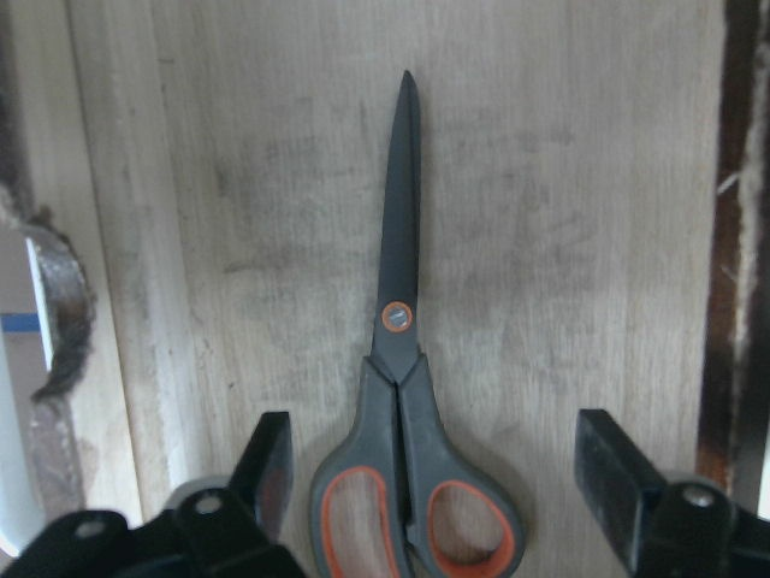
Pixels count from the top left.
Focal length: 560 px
[request] Say the move that gets the fingers lined up with the handle @ column 367, row 452. Measure in millimeters. A rough figure will do.
[reply] left by 22 mm; down by 27 mm
[request] remaining gripper advance to the handle @ column 367, row 452? Measure in millimeters. A rough figure will do.
[reply] around 33 mm
